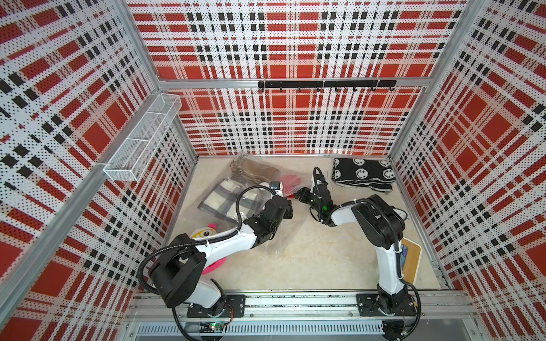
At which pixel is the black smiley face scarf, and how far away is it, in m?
(379, 174), 1.077 m
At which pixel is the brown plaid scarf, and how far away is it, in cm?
(242, 168), 109.8 cm
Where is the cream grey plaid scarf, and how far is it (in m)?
(223, 199), 0.969 m
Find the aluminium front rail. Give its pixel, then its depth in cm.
(432, 305), 76.2 cm
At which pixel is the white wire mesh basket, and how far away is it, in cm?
(126, 164), 69.2 cm
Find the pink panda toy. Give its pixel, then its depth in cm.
(211, 228), 88.5 cm
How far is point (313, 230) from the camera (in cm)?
93.7
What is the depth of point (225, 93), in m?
0.971
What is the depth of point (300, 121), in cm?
111.5
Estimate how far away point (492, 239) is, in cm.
67.5
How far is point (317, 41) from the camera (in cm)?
80.4
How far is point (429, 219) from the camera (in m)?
0.966
